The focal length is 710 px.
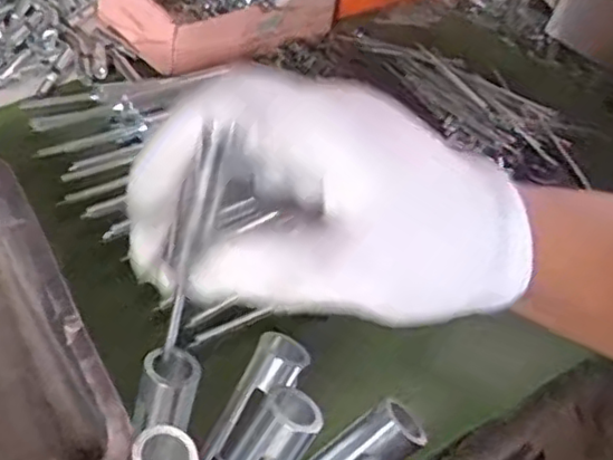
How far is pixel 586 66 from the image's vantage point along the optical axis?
27.33 inches

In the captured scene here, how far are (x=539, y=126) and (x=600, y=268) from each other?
0.32 meters

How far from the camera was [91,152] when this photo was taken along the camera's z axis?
47.3 centimetres

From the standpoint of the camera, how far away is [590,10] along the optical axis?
65.9cm

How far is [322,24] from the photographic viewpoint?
2.079 feet

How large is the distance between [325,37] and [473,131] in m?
0.16

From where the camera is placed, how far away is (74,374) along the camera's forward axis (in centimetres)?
34.2

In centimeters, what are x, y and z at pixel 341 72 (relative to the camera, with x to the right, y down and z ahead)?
(2.6, -13.4, 60.9)

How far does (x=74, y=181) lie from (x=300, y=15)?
0.845 ft

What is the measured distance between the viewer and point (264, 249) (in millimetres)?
210

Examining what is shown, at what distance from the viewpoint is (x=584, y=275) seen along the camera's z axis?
31.1cm

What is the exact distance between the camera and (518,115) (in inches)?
24.14

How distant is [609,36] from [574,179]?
17.2cm

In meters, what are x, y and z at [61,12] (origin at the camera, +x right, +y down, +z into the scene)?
(-0.213, -0.190, 0.588)

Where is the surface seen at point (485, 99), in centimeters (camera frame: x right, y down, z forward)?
(14.3, -10.9, 62.0)

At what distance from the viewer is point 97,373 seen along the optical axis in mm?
338

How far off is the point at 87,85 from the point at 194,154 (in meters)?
0.39
